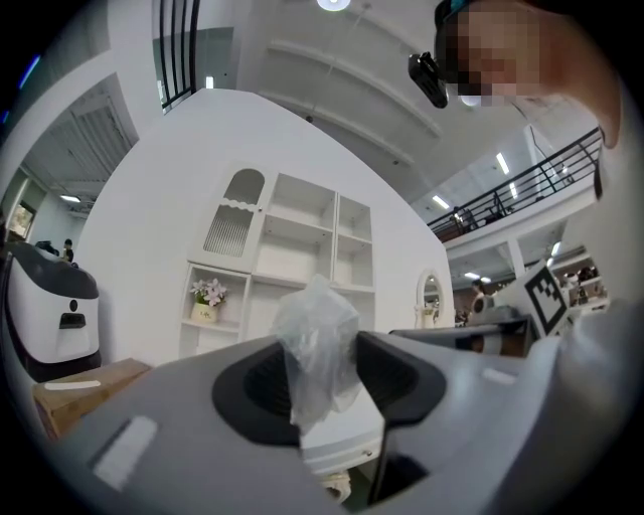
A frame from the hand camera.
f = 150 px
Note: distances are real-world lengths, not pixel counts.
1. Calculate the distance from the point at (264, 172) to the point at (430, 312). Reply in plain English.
About 176.9 centimetres, straight-line.
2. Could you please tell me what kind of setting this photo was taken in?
It was taken indoors, in a large, bright space with white walls and a railed upper level.
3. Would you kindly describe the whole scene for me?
A black two-jawed gripper holds a crumpled, translucent plastic bag in the middle of a fisheye view. Behind it are a white shelving unit with a pot of flowers, a white and dark grey machine on the left, and a balcony with black railings. A person with a blurred face leans in at the upper right.
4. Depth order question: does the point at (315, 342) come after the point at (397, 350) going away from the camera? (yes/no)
Yes
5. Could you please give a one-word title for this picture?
Gripping
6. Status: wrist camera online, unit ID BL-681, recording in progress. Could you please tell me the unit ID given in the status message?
The unit ID is BL-681.
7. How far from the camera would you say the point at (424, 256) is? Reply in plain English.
Maybe 164.0 centimetres.
